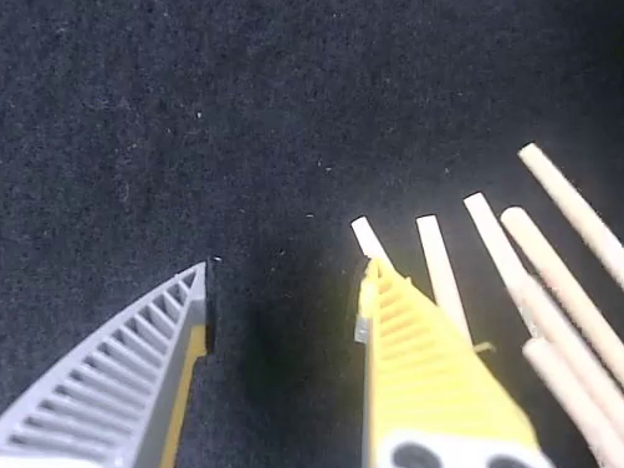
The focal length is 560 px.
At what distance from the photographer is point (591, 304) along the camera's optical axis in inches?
5.38

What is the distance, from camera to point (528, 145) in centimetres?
14.2

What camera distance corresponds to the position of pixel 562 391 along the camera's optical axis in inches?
5.28

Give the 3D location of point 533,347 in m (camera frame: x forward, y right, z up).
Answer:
(0.136, 0.050, -0.026)

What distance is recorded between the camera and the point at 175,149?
0.469 feet

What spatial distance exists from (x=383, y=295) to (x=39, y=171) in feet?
0.314

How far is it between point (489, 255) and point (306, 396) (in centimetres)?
5.5

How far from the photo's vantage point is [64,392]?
8.3 cm

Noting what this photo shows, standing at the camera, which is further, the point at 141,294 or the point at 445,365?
the point at 141,294

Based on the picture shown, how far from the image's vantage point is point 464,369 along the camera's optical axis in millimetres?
91

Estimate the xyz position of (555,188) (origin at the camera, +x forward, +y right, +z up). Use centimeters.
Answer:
(14.0, 5.8, 1.1)

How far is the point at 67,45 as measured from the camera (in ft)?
0.479

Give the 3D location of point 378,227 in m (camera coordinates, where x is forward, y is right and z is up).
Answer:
(0.140, 0.016, 0.002)

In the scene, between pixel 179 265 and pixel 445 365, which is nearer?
pixel 445 365

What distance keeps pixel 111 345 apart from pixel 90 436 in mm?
20

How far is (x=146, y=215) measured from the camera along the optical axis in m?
0.141

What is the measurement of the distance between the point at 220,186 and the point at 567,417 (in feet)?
0.317

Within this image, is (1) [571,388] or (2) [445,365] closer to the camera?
(2) [445,365]

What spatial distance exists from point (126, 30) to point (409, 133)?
0.262 ft

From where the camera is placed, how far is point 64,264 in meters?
0.140

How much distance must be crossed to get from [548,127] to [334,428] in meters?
0.089
